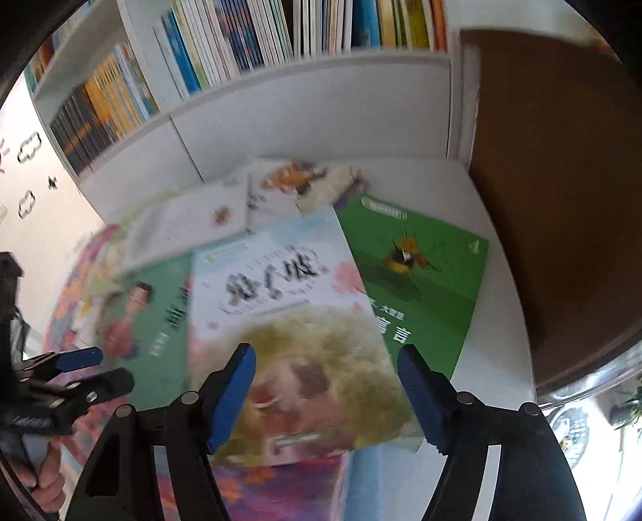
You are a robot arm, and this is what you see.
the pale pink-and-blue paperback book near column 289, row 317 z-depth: 0.20 metres
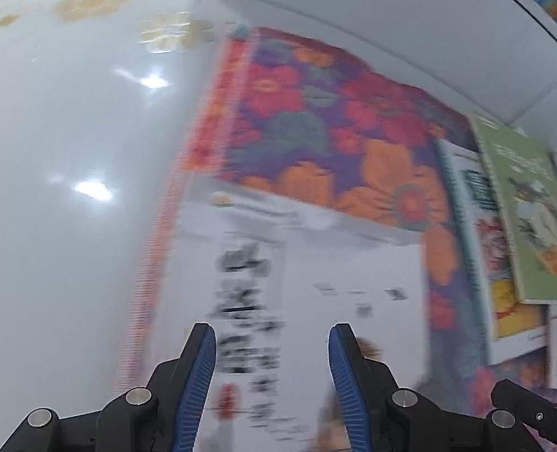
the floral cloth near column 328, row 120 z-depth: 0.27 metres
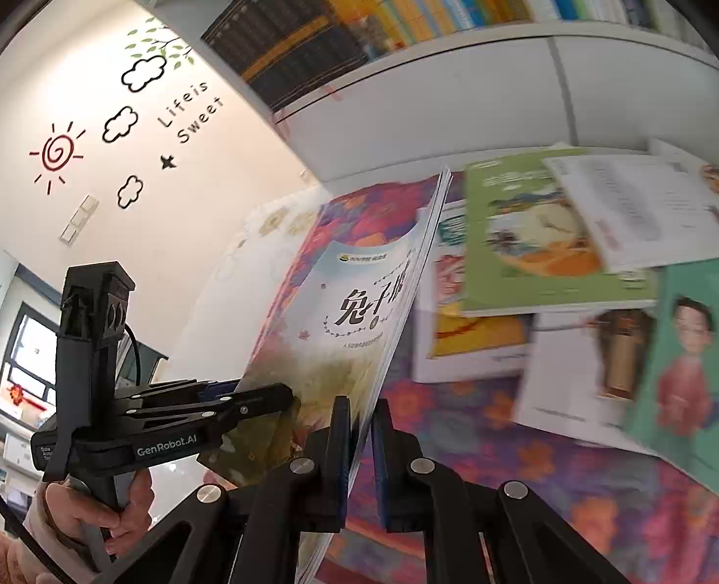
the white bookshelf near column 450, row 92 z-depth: 0.36 metres
